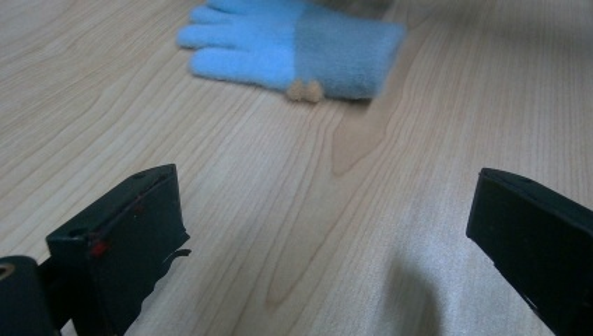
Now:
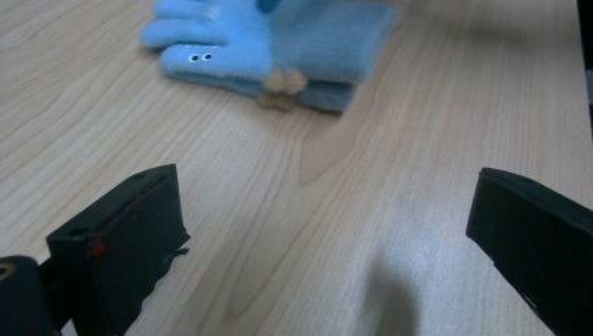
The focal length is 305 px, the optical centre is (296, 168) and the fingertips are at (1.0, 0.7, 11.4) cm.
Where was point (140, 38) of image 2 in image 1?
[172, 41]
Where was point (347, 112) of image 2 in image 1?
[377, 103]
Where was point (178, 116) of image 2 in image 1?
[210, 113]
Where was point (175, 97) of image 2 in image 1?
[206, 94]
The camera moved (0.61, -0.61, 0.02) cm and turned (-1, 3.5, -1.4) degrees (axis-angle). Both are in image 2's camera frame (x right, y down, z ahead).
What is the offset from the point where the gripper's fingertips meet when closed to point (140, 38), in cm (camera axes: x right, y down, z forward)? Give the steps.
In image 1: (172, 41)
Lens distortion: small
Without the rotation = (172, 41) rotated by (1, -3.5, 1.4) degrees = (152, 28)
Disparity in x = 152 - 140 = 12 px
Pixels from centre = 152 - 296 = -144 px
Depth = (focal length * move right - pixels from centre * move ahead) / disparity = (305 * 0.61 - (-144) * 0.02) / 12 = (186.05 - (-2.88)) / 12 = 188.93 / 12 = 15.7 cm
Right of the camera = (x - centre x) * depth / focal length = (140 - 296) * 15.7 / 305 = -8.0 cm
Down from the camera = (y - centre y) * depth / focal length = (38 - 168) * 15.7 / 305 = -6.7 cm
From the fingertips = (right, down, depth) - fingertips = (-8.0, -6.7, 15.7) - (1.0, 0.7, 11.4) = (-9.0, -7.4, 4.3) cm
Between the fingers? no
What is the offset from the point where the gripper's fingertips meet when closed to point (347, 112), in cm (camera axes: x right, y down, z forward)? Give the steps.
In image 1: (377, 103)
Lens distortion: small
Without the rotation = (377, 103) rotated by (1, -3.5, 1.4) degrees = (359, 100)
Disparity in x = 359 - 347 = 12 px
Pixels from centre = 359 - 296 = 63 px
Depth = (focal length * move right - pixels from centre * move ahead) / disparity = (305 * 0.61 - 63 * 0.02) / 12 = (186.05 - 1.26) / 12 = 184.79 / 12 = 15.4 cm
Right of the camera = (x - centre x) * depth / focal length = (347 - 296) * 15.4 / 305 = 2.6 cm
Down from the camera = (y - centre y) * depth / focal length = (112 - 168) * 15.4 / 305 = -2.8 cm
From the fingertips = (right, down, depth) - fingertips = (2.6, -2.8, 15.4) - (1.0, 0.7, 11.4) = (1.6, -3.5, 4.0) cm
Between the fingers? no
